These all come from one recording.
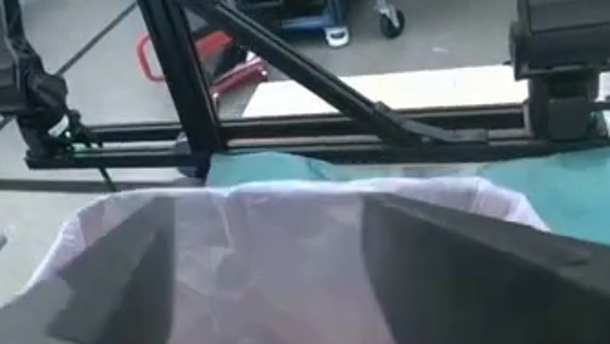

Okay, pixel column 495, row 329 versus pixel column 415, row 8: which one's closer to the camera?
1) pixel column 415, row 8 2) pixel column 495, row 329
2
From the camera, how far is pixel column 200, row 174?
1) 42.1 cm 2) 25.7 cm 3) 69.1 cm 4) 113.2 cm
3
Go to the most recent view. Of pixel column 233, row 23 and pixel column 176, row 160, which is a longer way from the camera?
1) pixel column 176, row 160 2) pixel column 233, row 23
1
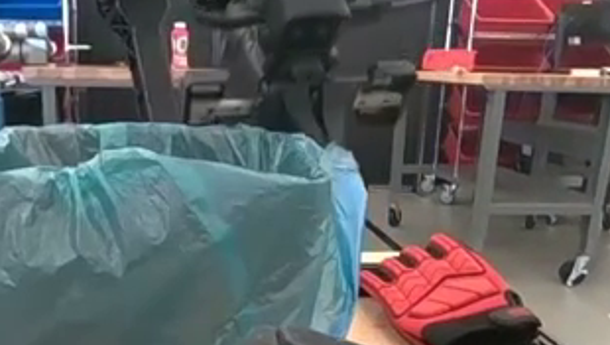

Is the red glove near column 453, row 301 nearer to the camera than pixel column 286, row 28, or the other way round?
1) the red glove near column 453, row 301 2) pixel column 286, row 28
2
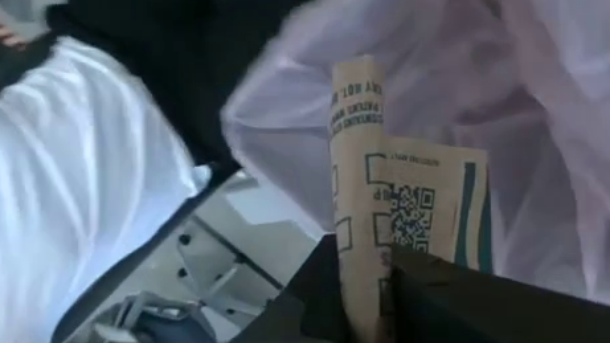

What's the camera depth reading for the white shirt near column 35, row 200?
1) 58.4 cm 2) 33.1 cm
1
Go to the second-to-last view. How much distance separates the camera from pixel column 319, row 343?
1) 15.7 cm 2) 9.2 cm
2
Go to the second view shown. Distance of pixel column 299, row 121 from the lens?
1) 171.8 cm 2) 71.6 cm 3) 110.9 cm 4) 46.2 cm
4
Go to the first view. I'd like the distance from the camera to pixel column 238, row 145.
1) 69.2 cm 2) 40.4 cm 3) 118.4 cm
1
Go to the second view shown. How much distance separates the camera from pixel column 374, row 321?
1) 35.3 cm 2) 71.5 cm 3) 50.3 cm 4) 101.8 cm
2
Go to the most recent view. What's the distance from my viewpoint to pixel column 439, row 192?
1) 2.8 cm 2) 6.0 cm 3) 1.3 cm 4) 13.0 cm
4
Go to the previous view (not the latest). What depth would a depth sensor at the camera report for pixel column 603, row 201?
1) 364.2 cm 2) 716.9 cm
1
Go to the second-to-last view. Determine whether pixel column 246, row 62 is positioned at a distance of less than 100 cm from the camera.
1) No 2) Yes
2
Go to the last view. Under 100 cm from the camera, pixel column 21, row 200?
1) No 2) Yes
2
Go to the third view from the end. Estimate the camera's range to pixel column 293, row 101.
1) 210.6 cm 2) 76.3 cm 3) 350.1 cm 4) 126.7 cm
2
